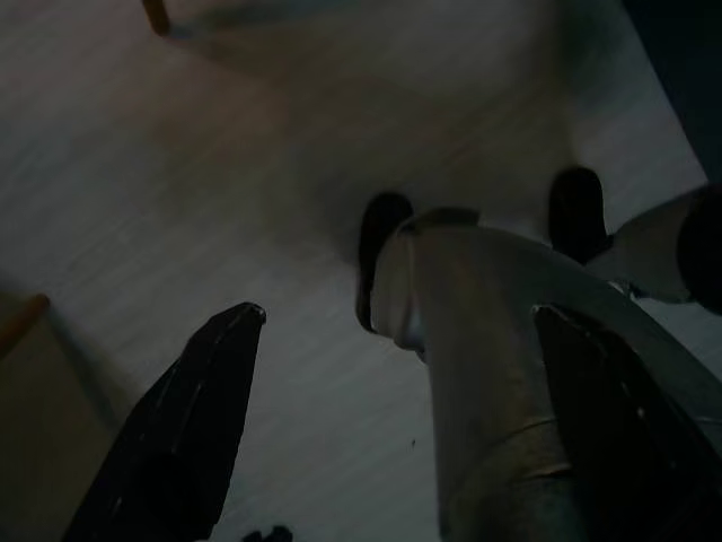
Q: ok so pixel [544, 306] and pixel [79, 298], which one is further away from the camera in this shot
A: Pixel [79, 298].
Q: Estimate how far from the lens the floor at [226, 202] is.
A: 59.2 centimeters.
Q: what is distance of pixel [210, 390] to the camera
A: 7.8 centimeters.
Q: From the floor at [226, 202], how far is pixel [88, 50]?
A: 23.6 centimeters.
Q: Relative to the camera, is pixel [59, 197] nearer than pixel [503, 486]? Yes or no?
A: No.
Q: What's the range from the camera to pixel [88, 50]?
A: 54.4 centimeters.
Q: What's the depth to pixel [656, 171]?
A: 61.4 centimeters.
